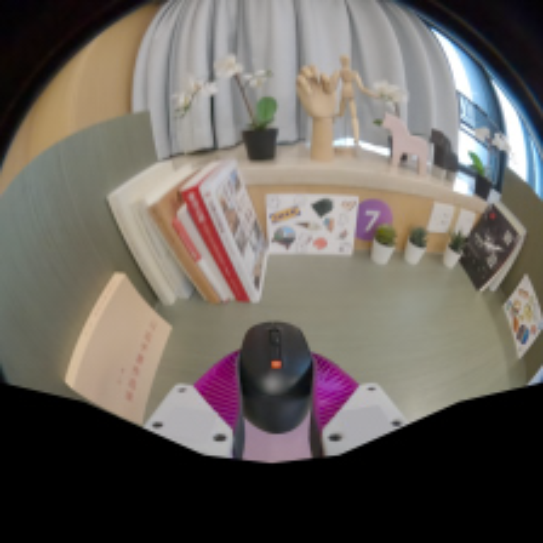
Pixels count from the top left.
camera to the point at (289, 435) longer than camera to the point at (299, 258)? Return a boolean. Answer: False
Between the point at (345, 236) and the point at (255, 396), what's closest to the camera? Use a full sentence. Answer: Checking the point at (345, 236) against the point at (255, 396), the one with less depth is the point at (255, 396).
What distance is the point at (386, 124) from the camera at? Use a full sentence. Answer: The picture puts the point at (386, 124) at a depth of 389 mm.
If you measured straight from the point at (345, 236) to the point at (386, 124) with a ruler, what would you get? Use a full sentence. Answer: The distance separating the point at (345, 236) and the point at (386, 124) is roughly 337 mm.
